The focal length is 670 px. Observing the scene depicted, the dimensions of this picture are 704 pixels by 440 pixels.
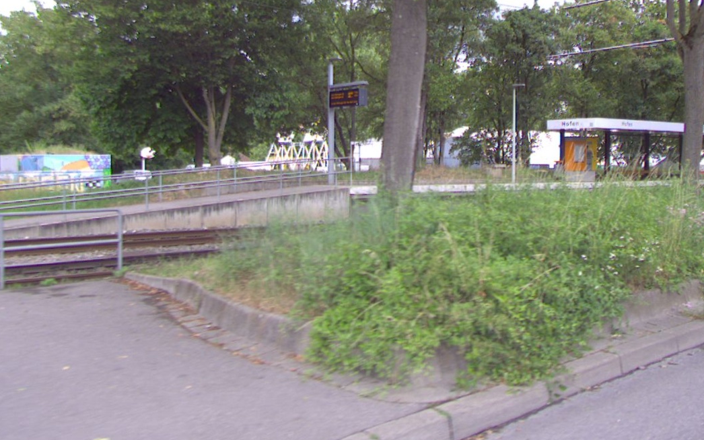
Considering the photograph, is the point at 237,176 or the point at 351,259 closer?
the point at 351,259

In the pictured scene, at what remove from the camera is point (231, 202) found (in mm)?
18469

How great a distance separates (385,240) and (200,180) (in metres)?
16.4

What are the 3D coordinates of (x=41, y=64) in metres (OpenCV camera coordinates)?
(-23.87, -11.52, 51.22)

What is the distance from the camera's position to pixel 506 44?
34.4 metres

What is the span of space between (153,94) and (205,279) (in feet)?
62.1

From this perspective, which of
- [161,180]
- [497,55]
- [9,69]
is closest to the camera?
[161,180]

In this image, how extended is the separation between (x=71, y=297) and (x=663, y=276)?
657 centimetres

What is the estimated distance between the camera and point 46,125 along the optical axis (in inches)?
1973

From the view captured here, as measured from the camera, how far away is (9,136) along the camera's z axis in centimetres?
5131

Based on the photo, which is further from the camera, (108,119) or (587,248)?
(108,119)

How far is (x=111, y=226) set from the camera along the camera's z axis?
1657 centimetres

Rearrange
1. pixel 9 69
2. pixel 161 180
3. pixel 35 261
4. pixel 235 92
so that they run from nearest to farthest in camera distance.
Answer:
pixel 35 261 < pixel 161 180 < pixel 235 92 < pixel 9 69

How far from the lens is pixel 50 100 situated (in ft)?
171

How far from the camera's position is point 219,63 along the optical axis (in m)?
24.3

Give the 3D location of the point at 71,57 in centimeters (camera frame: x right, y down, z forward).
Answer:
(-910, -509, 2163)

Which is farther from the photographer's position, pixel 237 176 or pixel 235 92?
pixel 235 92

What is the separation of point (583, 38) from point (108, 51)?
24194mm

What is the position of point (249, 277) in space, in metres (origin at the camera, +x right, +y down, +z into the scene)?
(-0.96, 0.52, 6.35)

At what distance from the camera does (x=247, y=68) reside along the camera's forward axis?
21.8m

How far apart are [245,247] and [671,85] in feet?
125

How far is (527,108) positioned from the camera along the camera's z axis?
3318 centimetres

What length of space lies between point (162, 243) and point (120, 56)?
9.20 meters
